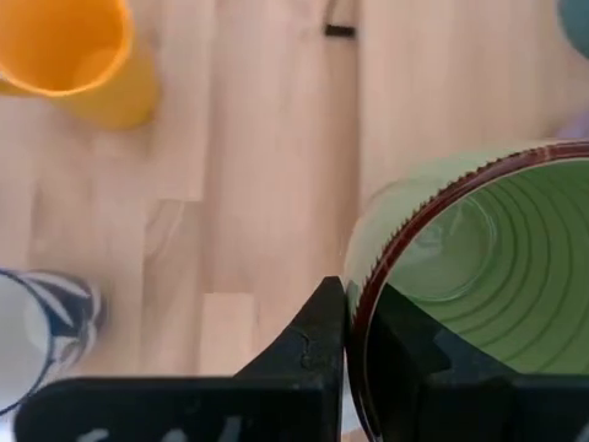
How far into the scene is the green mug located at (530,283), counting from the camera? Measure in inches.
About 5.2 inches.

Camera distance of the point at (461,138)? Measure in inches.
About 8.5 inches.

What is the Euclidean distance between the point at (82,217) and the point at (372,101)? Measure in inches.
About 10.3 inches.

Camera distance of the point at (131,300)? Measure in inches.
About 13.5 inches.

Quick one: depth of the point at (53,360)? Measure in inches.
About 9.3 inches.

